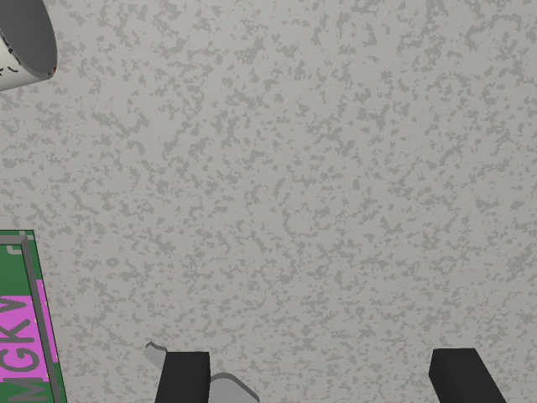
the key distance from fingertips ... 5.4 centimeters
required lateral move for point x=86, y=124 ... Left
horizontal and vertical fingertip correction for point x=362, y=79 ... Right: 1.3 centimeters, then up: 8.3 centimeters
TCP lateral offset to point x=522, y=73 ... Right: 6.2 centimeters
